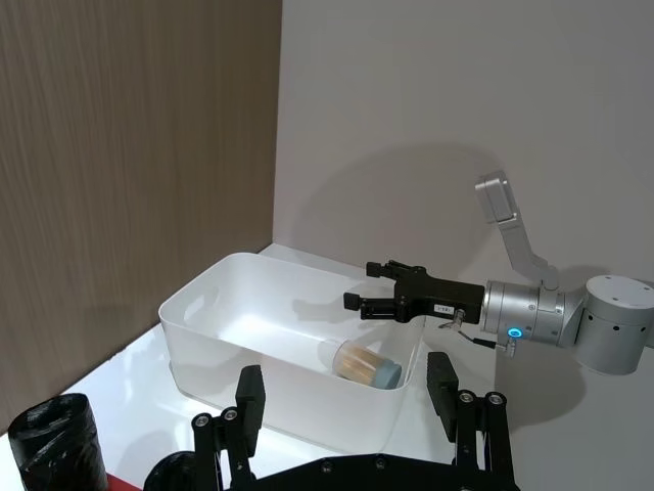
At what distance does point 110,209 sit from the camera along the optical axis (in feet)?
1.61

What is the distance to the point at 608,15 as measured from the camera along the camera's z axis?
54.5 centimetres

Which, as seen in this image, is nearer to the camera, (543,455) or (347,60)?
(347,60)

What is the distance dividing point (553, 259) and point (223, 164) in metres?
0.58

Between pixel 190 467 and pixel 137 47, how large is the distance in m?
0.45

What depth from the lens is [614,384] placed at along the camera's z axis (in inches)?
28.02

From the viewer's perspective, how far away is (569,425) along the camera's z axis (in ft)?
2.52

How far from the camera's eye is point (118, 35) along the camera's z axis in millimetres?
440

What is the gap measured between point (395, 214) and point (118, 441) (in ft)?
1.83

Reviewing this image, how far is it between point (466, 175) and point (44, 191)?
0.60 metres

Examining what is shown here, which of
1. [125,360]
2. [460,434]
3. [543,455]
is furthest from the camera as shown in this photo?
[543,455]

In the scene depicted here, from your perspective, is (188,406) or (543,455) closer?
(188,406)

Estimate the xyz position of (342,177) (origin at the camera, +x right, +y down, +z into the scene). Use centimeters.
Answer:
(2.7, -12.1, 78.8)

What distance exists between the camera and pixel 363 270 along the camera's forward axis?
83.8 centimetres

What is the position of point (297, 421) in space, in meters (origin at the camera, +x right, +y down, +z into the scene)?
(-0.035, 0.201, 0.442)

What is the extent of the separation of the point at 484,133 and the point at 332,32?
1.033ft

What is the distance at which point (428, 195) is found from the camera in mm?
733

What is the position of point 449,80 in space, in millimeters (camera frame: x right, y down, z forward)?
(195, -259, 651)

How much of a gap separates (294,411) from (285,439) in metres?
0.04

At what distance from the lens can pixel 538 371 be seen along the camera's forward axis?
76.7 cm

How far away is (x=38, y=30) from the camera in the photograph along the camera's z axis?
0.37 meters

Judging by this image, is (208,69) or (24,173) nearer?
(24,173)

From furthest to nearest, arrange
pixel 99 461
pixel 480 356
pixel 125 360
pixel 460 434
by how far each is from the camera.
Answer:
1. pixel 480 356
2. pixel 125 360
3. pixel 99 461
4. pixel 460 434
